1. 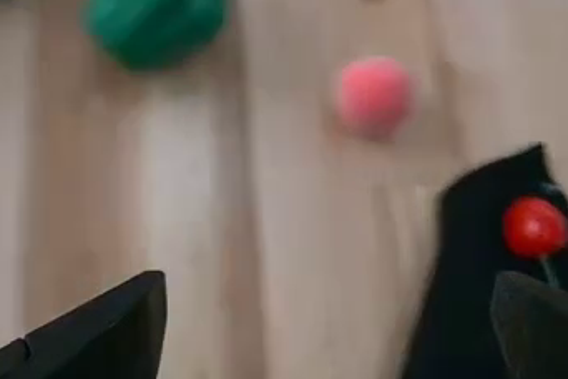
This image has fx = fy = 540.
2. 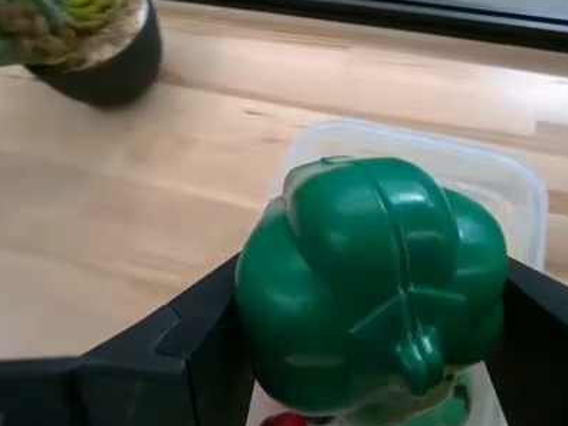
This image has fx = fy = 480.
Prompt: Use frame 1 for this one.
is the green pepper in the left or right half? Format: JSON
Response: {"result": "left"}

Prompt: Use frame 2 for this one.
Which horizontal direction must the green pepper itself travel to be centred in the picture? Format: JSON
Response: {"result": "left"}

